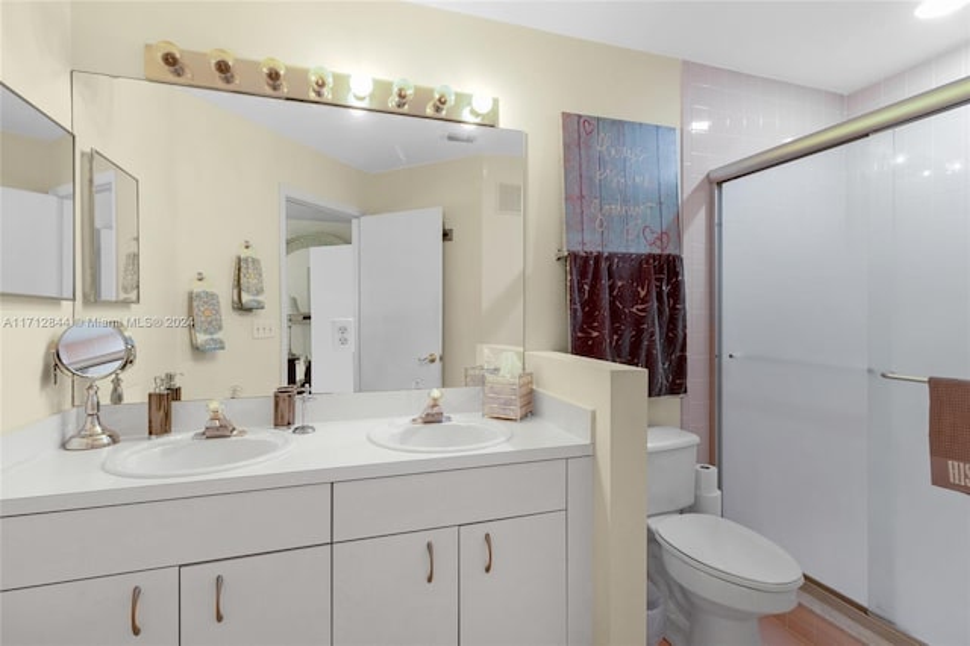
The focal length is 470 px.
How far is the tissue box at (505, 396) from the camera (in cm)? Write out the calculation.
Endpoints: (483, 396), (533, 396)
Actual span ≈ 19.4 cm
Span in pixels = 533 − 483 = 50 px
Depth = focal length × actual span / span in pixels = 470 × 19.4 / 50 = 182.4 cm
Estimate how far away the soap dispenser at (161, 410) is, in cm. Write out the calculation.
Endpoints: (159, 376), (159, 436)
Actual span ≈ 19.5 cm
Span in pixels = 436 − 376 = 60 px
Depth = focal length × actual span / span in pixels = 470 × 19.5 / 60 = 152.8 cm
